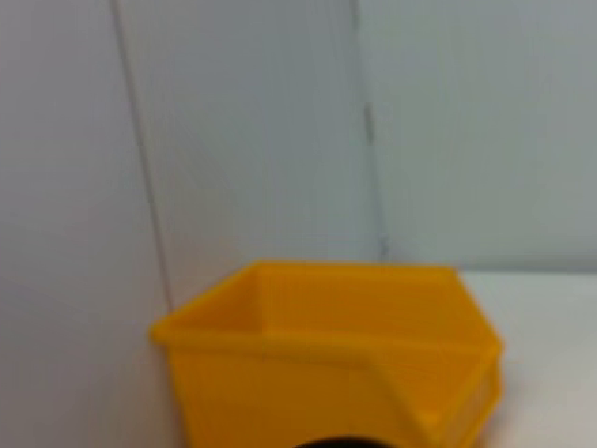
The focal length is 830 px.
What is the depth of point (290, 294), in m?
0.69
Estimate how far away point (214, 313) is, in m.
0.65
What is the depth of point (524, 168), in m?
0.92
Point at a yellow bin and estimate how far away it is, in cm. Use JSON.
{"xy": [293, 354], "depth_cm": 54.5}
